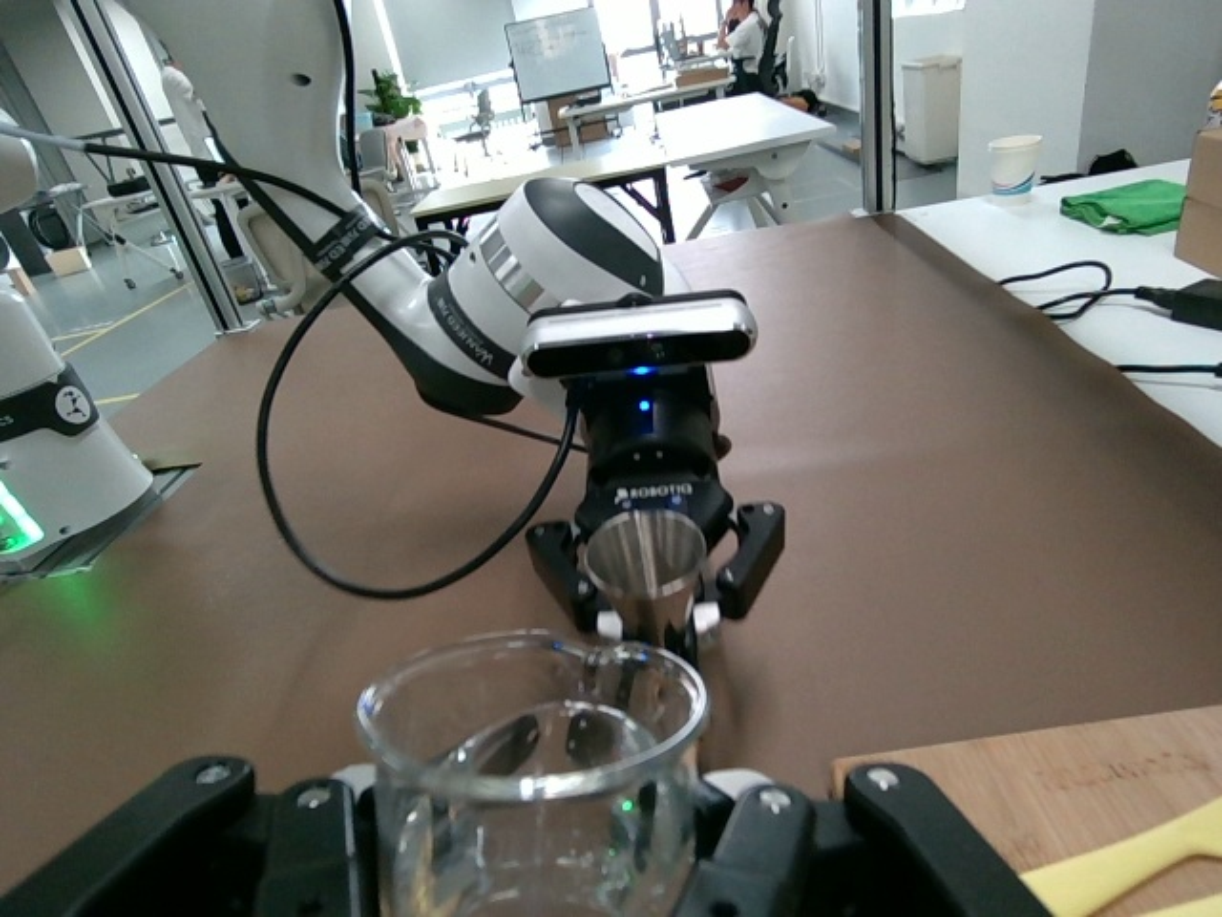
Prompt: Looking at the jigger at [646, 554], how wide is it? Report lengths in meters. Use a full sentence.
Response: The breadth of the jigger at [646, 554] is about 0.047 m.

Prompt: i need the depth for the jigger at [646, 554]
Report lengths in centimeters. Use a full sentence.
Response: The jigger at [646, 554] sits 30.8 cm from the camera.

